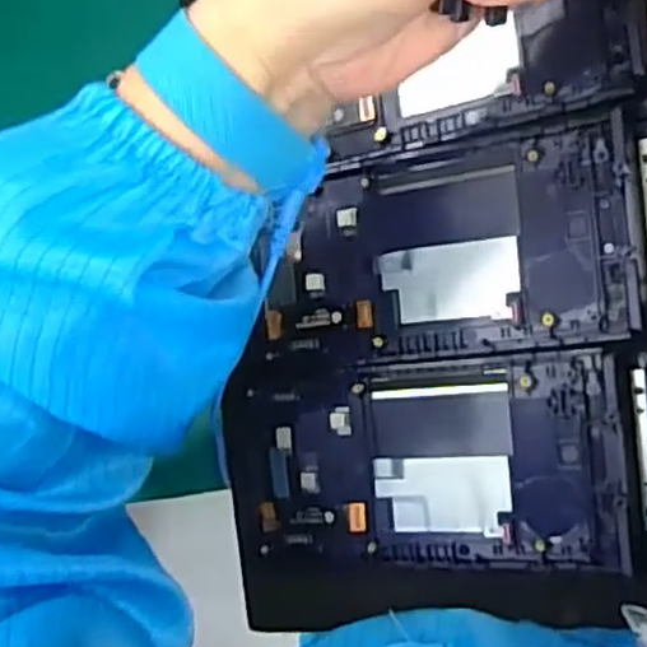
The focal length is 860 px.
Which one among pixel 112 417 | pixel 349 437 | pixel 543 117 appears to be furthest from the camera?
pixel 349 437

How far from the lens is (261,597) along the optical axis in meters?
0.375

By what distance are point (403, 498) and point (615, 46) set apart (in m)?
0.188

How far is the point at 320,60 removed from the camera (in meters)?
0.244

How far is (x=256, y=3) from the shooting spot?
0.236 metres

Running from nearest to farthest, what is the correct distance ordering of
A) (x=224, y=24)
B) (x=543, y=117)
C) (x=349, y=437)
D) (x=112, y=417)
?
(x=224, y=24)
(x=112, y=417)
(x=543, y=117)
(x=349, y=437)

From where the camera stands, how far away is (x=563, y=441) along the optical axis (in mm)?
308

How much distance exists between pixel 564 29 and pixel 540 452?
15.6 cm

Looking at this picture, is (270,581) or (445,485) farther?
(270,581)

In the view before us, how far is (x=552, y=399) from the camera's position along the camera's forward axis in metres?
0.310

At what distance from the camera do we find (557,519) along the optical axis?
1.015ft

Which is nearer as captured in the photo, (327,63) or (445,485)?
(327,63)

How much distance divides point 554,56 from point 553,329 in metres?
0.100

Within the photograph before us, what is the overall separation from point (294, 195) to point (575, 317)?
0.361 feet

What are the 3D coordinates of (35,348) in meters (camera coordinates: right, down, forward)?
(-0.083, 0.007, 0.255)

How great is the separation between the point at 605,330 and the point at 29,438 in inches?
7.72

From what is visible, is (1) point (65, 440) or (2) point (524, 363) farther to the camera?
(2) point (524, 363)

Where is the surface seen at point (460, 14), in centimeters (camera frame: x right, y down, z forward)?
(4.0, -9.0, 25.1)

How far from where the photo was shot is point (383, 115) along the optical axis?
1.136ft

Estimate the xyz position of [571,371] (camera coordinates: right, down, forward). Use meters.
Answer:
(0.091, 0.017, 0.306)

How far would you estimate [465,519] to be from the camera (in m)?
0.328

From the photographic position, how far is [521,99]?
0.316m

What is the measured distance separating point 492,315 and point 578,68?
0.095 m
